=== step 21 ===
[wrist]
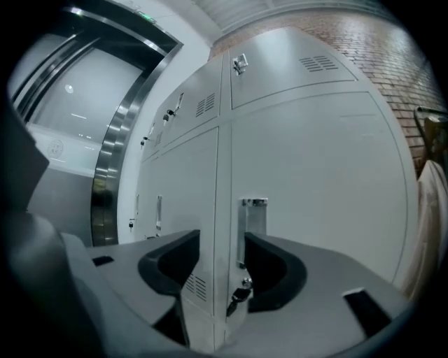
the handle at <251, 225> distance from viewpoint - 132 millimeters
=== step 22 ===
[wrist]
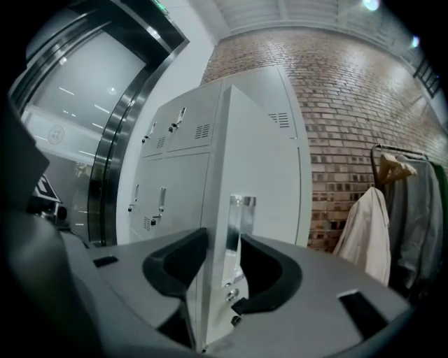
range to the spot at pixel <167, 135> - 517 millimeters
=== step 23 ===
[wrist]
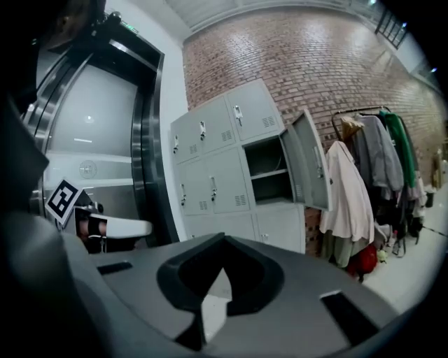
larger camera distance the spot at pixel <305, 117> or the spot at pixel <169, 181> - the spot at pixel <169, 181>
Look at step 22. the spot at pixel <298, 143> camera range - 261 millimeters
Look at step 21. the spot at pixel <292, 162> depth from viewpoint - 118 millimeters
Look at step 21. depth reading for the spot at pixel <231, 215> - 151 millimeters
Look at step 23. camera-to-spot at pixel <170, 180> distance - 875 millimeters
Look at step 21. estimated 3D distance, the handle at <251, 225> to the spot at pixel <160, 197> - 284 millimeters
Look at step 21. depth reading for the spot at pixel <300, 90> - 122 millimeters
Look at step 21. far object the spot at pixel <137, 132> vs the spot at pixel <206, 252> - the spot at pixel <137, 132>
